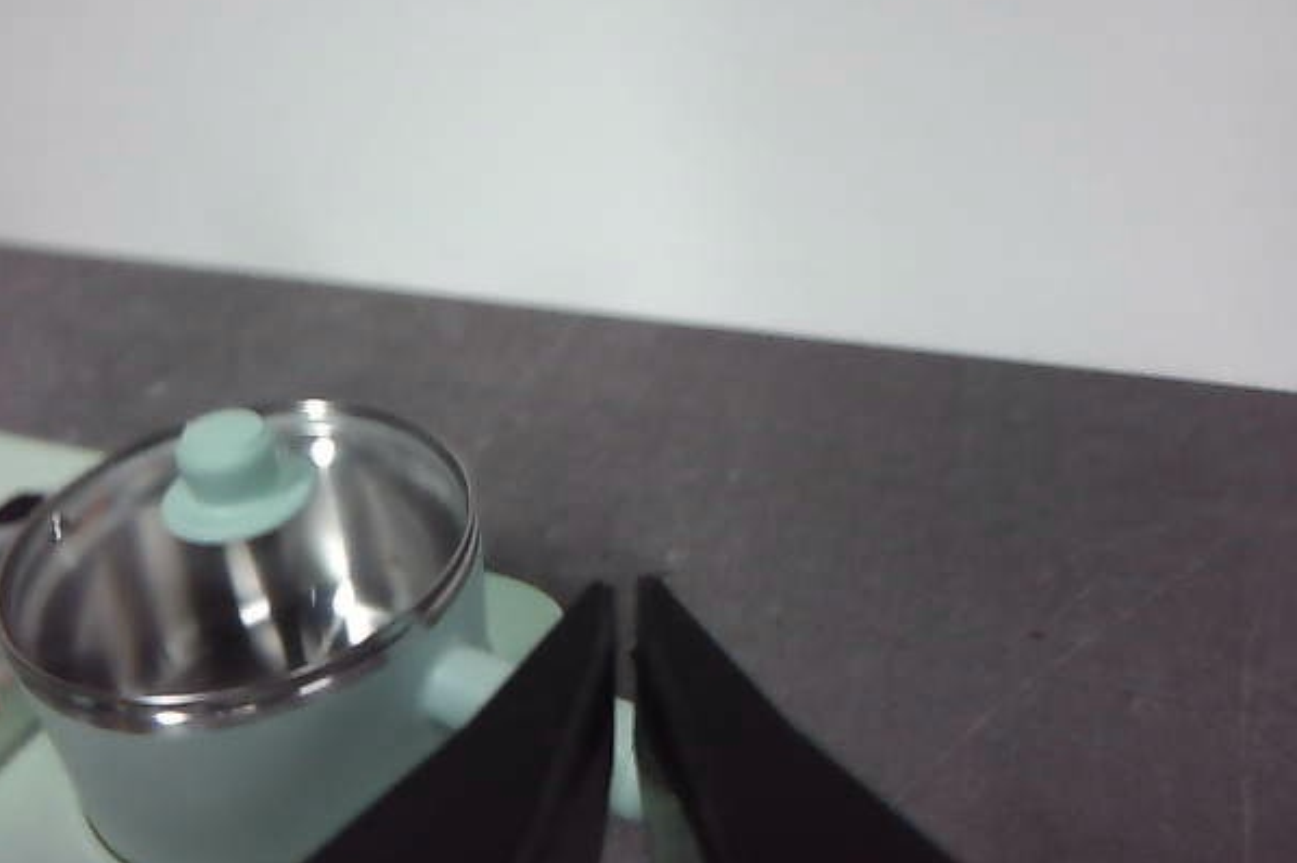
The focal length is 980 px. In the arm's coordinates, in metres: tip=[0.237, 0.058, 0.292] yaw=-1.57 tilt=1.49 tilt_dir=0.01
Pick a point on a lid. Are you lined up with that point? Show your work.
Lid: pixel (235, 564)
Where the gripper would land, going straight down: below the image
Error right in the image ≈ -0.153 m
Error up in the image ≈ 0.203 m
Image right, in the arm's axes = (cos(yaw), sin(yaw)) = (cos(-1.57), sin(-1.57)) = (0.001, -1.000)
Image up, in the arm's axes = (-sin(yaw), cos(yaw)) = (1.000, 0.001)
Move = error right × image right + error up × image up = -0.153 × (0.001, -1.000) + 0.203 × (1.000, 0.001) = (0.203, 0.153) m
Target = tip + move = (0.237, 0.058) + (0.203, 0.153) = (0.440, 0.211) m
Length of the move = √(0.203² + 0.153²) = 0.254 m
Lined up (within 0.02 m)? 0.254 ≥ 0.02, so no
